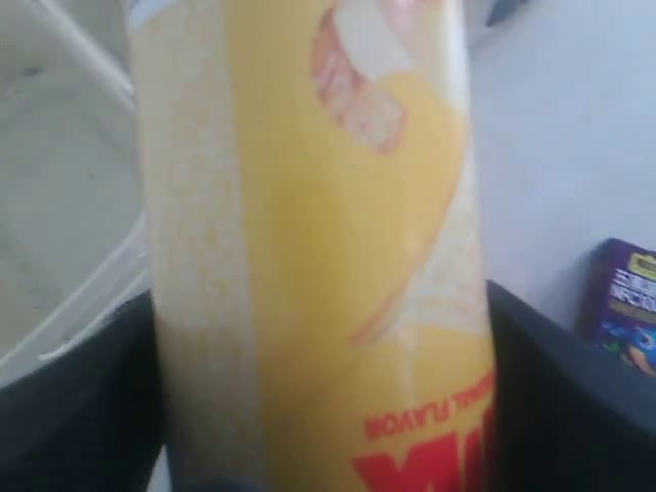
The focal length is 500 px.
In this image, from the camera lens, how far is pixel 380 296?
79mm

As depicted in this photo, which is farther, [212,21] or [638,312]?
[638,312]

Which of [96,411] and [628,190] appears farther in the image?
[628,190]

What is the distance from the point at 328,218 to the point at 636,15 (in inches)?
17.42

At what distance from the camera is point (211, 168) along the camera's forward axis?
7.9 cm

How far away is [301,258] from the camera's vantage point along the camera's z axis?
77mm

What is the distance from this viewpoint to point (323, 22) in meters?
0.08

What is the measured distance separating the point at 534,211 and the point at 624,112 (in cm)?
10.6

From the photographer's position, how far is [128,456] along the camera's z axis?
0.294ft

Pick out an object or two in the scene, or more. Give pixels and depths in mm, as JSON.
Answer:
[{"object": "tube", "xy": [306, 205], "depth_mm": 77}]

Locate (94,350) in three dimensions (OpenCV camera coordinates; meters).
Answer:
(-0.040, 0.022, 0.088)

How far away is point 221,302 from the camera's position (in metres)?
0.08

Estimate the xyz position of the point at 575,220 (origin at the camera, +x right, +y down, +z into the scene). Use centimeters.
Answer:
(18.3, -0.2, 37.3)

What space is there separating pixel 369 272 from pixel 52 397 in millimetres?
51

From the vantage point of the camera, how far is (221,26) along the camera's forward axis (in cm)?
7.7

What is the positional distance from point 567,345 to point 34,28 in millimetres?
357

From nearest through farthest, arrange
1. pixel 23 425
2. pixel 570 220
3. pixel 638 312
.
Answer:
pixel 23 425 < pixel 638 312 < pixel 570 220

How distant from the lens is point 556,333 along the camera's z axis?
0.09 metres
